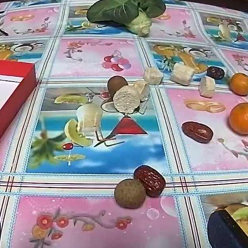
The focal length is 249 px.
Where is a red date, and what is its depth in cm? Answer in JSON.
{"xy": [150, 181], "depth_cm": 17.9}
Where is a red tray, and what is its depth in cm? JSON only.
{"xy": [3, 125], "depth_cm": 22.0}
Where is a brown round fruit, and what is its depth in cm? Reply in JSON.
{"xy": [129, 193], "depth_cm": 16.8}
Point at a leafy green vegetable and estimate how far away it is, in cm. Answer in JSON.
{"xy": [128, 6], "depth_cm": 38.3}
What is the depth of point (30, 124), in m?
0.237
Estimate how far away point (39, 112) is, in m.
0.250
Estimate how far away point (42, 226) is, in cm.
16.4
